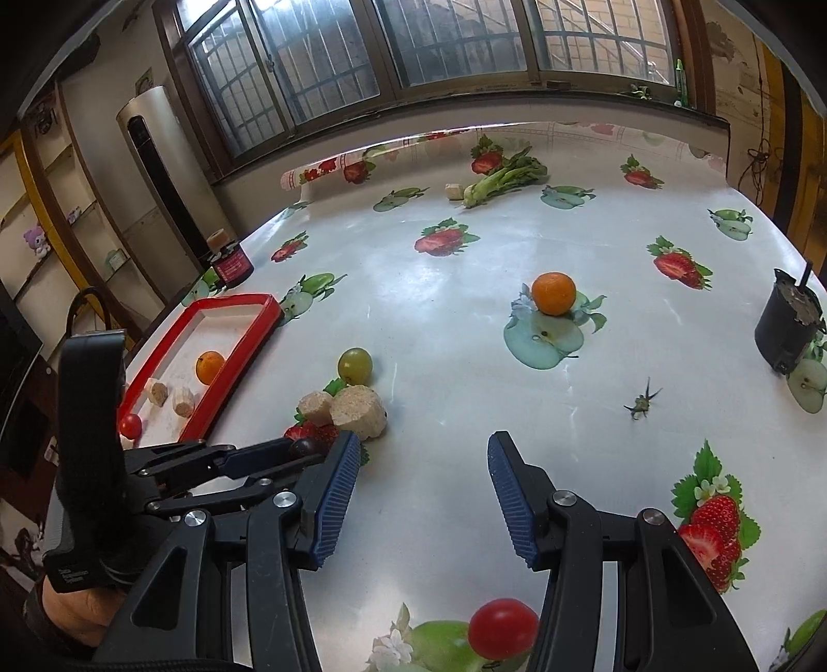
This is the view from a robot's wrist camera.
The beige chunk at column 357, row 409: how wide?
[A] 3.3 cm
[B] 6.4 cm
A
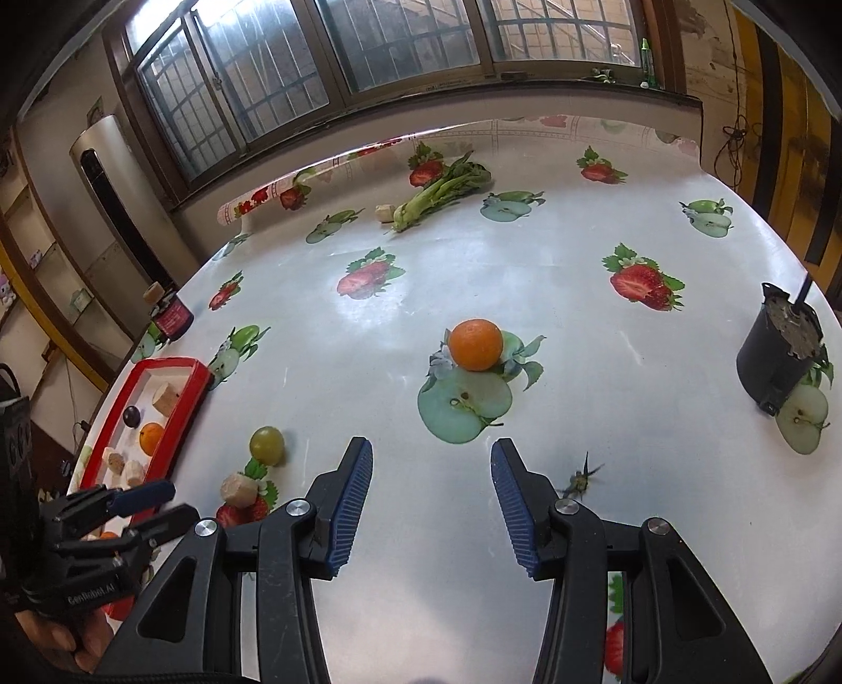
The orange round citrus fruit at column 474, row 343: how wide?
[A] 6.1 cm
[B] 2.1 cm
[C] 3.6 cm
C
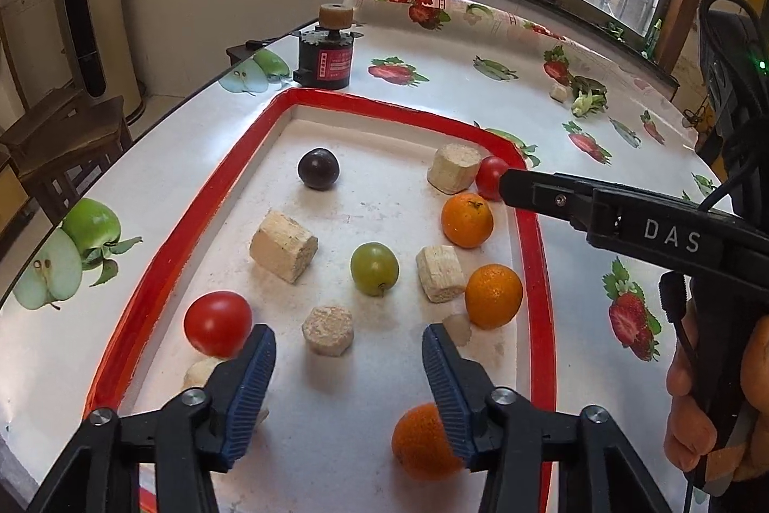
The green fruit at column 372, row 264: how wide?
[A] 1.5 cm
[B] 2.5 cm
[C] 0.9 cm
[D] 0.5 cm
B
